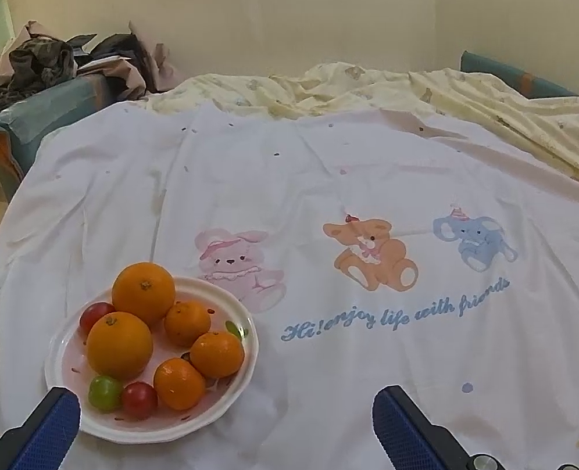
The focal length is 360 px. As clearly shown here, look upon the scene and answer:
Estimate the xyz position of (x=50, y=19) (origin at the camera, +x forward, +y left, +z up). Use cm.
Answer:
(119.1, 103.4, 109.0)

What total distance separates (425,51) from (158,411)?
6.137ft

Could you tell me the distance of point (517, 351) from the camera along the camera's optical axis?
0.939ft

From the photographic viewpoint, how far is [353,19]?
1.457 m

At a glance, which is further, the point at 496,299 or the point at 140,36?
the point at 140,36

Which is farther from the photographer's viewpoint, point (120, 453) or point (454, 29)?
point (454, 29)

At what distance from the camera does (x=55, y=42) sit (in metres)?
0.689

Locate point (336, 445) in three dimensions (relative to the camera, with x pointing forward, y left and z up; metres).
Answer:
(0.227, -0.040, -0.150)

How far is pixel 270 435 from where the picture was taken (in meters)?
0.241

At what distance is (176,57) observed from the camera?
1.356 metres

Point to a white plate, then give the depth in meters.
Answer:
(220, 397), 0.258 meters

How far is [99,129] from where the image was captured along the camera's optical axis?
637mm

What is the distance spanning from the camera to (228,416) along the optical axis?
0.838 feet

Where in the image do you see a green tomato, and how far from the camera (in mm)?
(103, 393), 237 mm

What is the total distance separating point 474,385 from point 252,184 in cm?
42.0

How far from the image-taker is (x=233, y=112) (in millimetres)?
857

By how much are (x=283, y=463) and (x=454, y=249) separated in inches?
12.89

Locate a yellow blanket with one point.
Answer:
(531,129)

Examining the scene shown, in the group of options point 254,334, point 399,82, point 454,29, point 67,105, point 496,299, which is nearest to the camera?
point 254,334

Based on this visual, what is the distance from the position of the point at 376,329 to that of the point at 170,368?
0.626 feet
